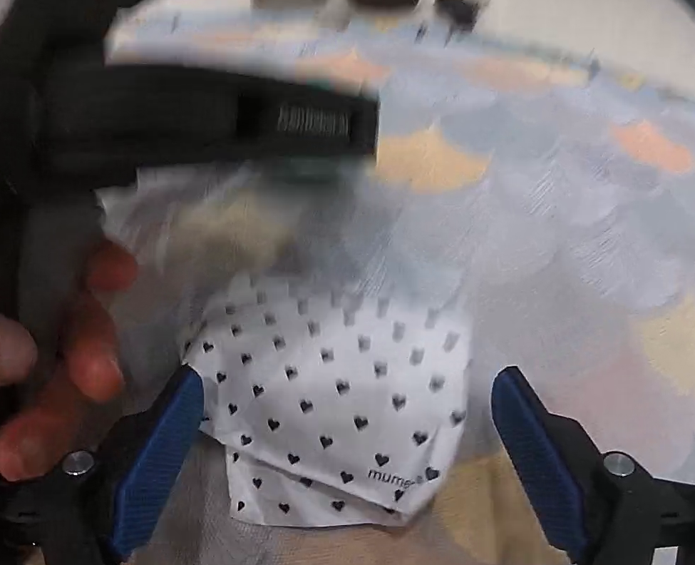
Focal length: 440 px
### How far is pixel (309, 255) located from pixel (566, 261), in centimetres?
10.0

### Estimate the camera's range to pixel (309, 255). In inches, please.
6.5

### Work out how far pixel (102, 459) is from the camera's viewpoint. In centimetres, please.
7.4

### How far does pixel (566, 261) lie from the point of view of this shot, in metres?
0.157

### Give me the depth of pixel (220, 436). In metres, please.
0.121

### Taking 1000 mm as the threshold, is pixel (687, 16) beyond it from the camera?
No

